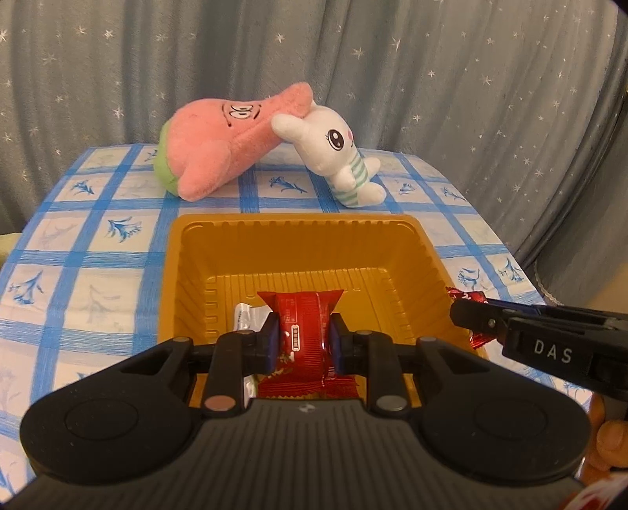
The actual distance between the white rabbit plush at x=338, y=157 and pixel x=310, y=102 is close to 3 inches.
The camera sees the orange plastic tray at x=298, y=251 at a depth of 12 inches.
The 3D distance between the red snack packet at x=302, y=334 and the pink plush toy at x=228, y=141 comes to 12 inches.
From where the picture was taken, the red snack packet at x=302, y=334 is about 5 inches away.
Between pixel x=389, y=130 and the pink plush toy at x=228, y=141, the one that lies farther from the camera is pixel x=389, y=130.
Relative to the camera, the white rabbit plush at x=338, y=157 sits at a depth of 14 inches.
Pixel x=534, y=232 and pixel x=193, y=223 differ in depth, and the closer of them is pixel x=193, y=223.
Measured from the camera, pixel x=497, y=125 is 29 inches away.
